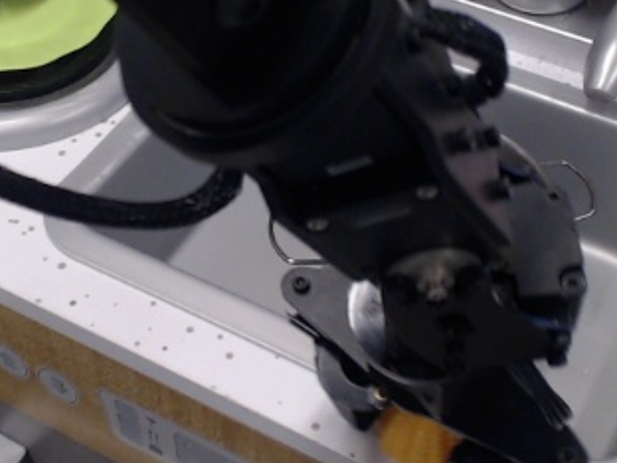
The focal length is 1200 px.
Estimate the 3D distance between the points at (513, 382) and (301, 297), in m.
0.067
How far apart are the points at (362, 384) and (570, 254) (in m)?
0.125
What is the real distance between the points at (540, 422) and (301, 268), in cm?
8.4
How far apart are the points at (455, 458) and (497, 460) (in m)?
0.013
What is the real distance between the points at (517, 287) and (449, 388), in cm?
5.4
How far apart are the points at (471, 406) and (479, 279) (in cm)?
11.1
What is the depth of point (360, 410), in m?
0.403
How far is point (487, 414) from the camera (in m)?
0.342
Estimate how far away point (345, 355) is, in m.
0.369
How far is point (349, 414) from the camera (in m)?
0.397
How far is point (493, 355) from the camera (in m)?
0.283
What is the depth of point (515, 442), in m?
0.338
